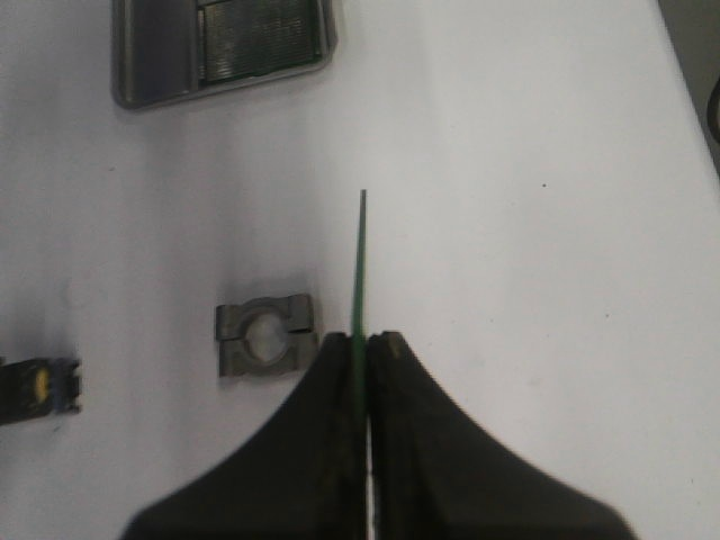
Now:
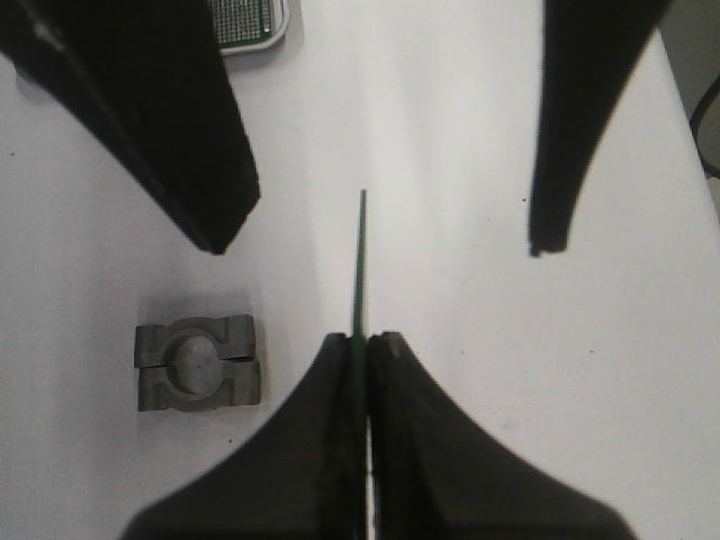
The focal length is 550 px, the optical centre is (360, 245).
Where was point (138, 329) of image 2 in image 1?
[218, 308]
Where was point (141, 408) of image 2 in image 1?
[221, 375]
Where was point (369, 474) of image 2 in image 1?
moved
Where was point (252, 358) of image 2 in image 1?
[311, 330]
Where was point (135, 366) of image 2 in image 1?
[216, 339]
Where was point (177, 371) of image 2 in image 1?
[250, 342]
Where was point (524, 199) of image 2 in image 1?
[545, 185]
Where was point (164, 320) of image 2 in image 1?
[238, 300]
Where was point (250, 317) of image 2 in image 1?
[309, 296]
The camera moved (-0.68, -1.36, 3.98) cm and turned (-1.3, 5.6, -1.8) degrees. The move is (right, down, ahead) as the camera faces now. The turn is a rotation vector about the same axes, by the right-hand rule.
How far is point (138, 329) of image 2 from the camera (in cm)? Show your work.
In image 1: (218, 308)
Lens distortion: small
Corrected for the turn = (218, 308) rotated by (1.3, -5.6, 1.8) degrees = (158, 292)
Parallax in y = 292 − 329 = -37 px
Pixels from centre = 292 − 245 = 47 px
Depth = (focal length × move down − pixels from centre × move ahead) ÷ parallax = (550 × (-1.36) − 47 × 3.98) ÷ (-37) = (-748 − 187.06) ÷ (-37) = -935.06 ÷ (-37) = 25.3 cm
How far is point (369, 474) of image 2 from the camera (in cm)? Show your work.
In image 1: it moved, so can't triangulate
Depth by eye ≈ 10.4 cm
